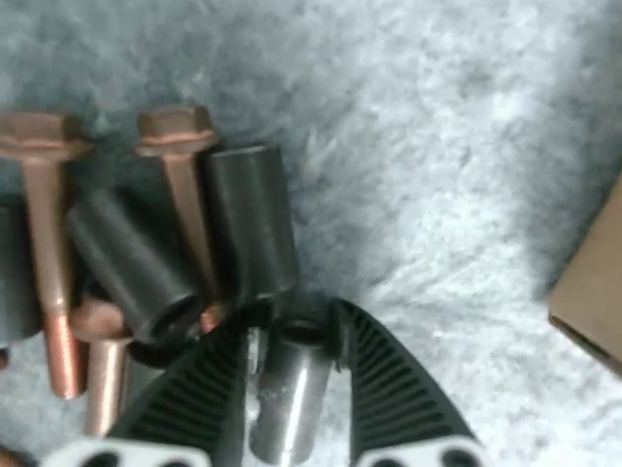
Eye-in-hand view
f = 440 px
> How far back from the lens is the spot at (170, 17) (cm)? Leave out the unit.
10.4
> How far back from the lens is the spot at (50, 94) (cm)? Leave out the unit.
10.9
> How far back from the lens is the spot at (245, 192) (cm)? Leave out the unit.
10.5
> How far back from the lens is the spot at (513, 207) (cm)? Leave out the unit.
11.8
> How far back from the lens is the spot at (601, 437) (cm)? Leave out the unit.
13.9
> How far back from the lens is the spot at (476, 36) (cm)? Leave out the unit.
10.6
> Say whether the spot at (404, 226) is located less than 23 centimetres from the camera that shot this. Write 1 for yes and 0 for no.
1
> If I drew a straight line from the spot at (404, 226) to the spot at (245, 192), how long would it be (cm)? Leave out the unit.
4.4
